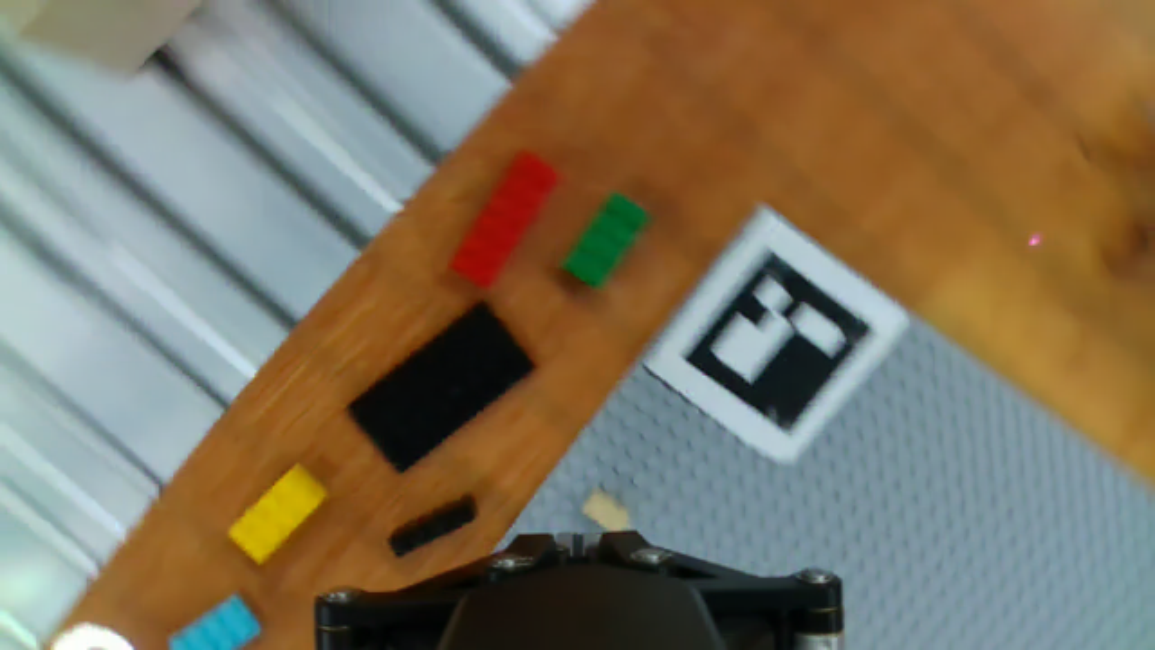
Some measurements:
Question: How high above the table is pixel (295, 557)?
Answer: Approximately 0.0 cm.

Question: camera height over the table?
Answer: Approximately 29.6 cm.

